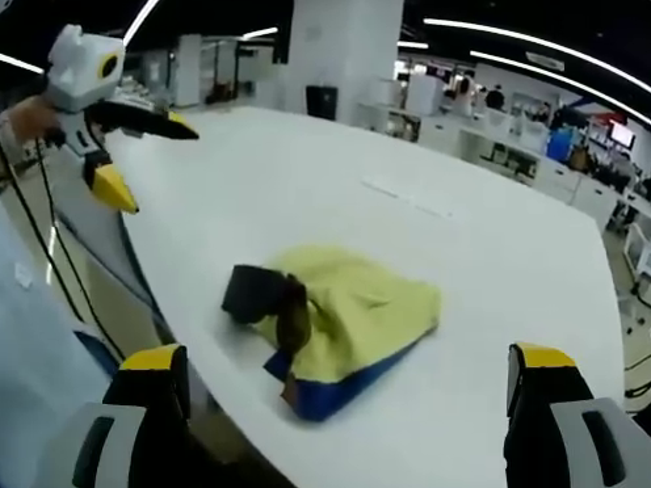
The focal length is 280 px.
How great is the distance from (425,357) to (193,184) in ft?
2.203

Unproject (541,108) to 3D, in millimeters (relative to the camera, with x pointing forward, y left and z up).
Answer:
(4656, -5217, 3274)

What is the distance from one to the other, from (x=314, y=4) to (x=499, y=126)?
2619 mm

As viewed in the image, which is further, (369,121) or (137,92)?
(137,92)

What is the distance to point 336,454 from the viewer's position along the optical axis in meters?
0.205

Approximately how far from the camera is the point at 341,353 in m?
0.281

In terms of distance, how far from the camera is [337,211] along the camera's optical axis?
0.595 metres

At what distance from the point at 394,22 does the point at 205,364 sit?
395.0 cm

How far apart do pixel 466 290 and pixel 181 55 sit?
7.568 meters

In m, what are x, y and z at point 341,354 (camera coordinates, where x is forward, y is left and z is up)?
(0.280, -0.016, -0.118)

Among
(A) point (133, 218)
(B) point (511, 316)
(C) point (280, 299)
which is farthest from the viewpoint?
(A) point (133, 218)

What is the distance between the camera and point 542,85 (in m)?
4.407

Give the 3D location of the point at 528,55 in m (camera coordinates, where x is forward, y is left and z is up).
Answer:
(3.600, -4.134, 3.882)

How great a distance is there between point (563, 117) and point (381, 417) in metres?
6.957

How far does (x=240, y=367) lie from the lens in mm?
280

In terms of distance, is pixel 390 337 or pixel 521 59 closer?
pixel 390 337

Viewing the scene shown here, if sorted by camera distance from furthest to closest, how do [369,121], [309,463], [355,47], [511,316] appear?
1. [369,121]
2. [355,47]
3. [511,316]
4. [309,463]

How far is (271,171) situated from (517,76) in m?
7.438

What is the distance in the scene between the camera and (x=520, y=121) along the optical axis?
1.794 m

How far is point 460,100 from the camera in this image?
3690 mm

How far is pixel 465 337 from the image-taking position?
1.061 feet

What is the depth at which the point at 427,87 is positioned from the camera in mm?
2221

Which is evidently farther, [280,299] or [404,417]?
[280,299]
